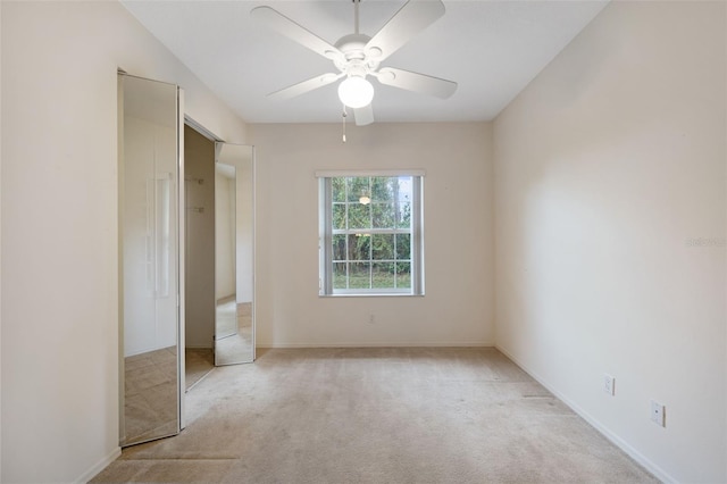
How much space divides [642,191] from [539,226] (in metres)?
1.14

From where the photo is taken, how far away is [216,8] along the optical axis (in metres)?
2.02

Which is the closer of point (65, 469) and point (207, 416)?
point (65, 469)

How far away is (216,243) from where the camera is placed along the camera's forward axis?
3559mm

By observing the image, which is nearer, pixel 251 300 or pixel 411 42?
pixel 411 42

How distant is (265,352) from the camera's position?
12.5 feet

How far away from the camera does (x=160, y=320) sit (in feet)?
6.99

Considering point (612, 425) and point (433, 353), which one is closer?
point (612, 425)

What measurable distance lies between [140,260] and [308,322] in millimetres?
2238

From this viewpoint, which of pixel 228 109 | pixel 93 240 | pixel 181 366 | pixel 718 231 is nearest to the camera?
pixel 718 231

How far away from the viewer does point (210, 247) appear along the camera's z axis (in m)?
4.10

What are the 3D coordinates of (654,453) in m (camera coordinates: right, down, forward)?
(1.47, 1.07, 1.75)

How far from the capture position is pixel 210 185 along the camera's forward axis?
13.3ft

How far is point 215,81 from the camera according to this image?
295cm

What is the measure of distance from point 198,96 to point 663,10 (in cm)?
309

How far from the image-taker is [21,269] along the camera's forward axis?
141 cm

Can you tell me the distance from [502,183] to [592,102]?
5.19ft

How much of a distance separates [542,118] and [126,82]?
9.57 feet

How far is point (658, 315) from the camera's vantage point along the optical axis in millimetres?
1722

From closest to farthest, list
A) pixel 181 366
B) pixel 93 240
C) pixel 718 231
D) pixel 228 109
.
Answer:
pixel 718 231, pixel 93 240, pixel 181 366, pixel 228 109

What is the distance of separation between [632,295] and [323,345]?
2990 mm

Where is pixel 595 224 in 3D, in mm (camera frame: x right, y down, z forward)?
(1458, -110, 2186)

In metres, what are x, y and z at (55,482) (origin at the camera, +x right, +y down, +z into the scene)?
(-1.38, 1.07, 1.55)
